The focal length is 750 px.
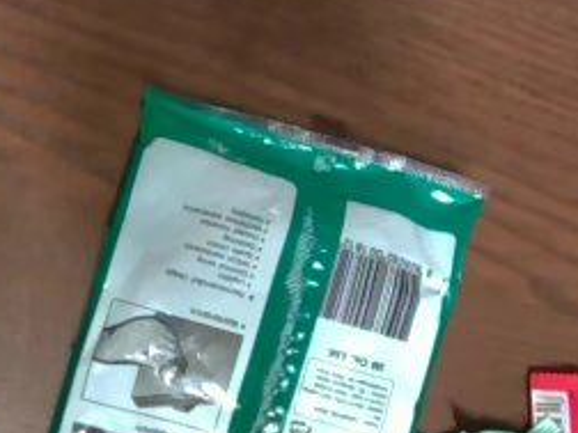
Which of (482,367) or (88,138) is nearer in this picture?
(88,138)

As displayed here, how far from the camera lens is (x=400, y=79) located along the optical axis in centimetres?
32.6

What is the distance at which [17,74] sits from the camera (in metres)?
0.282

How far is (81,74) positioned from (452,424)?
0.209 metres

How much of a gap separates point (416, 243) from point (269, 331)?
0.070 meters

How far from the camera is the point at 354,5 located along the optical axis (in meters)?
0.324

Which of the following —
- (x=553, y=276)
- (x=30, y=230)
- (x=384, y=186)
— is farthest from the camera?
(x=553, y=276)

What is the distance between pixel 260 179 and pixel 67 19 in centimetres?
9.8

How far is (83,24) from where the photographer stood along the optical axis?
0.956ft

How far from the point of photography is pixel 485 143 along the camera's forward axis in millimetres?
333

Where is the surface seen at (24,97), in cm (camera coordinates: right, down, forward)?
(-10.2, -4.6, 28.2)

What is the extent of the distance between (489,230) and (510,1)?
0.337ft

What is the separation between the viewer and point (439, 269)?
12.02 inches

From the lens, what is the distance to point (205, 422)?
0.896 ft

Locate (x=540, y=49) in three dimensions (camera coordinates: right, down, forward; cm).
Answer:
(11.0, -7.4, 34.6)

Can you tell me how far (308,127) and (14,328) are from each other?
0.142m

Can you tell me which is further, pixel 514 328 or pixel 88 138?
pixel 514 328

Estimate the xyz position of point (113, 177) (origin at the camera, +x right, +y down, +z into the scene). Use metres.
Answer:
(-0.069, -0.015, 0.288)

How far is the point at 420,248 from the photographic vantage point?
0.304 meters

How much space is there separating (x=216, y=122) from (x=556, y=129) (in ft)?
0.510

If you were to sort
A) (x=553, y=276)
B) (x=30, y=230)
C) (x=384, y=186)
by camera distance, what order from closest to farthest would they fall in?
1. (x=30, y=230)
2. (x=384, y=186)
3. (x=553, y=276)

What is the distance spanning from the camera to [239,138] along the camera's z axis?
0.956ft
